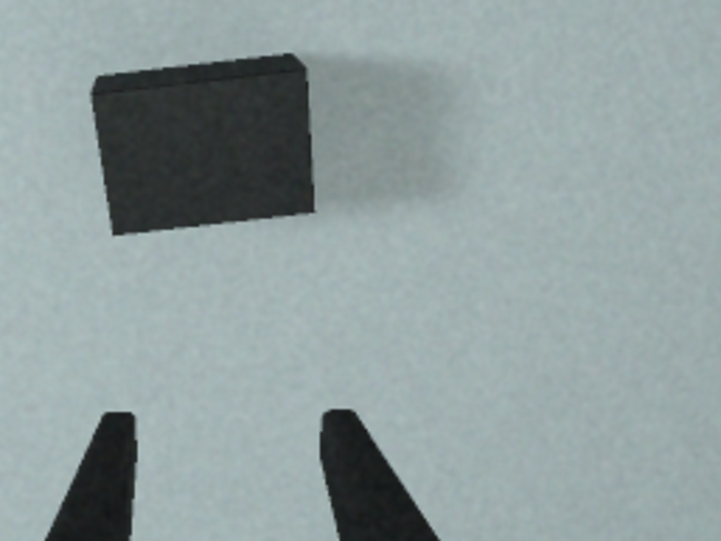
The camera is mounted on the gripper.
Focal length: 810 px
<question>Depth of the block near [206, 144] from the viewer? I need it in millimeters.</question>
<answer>~250 millimeters</answer>
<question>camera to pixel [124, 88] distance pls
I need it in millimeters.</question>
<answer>~238 millimeters</answer>
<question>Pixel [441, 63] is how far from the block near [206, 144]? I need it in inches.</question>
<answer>~3.6 inches</answer>
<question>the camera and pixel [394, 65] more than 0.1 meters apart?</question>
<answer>yes</answer>
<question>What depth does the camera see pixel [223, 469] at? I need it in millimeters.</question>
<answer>~338 millimeters</answer>
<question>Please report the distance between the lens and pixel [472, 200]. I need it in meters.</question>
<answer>~0.314 meters</answer>
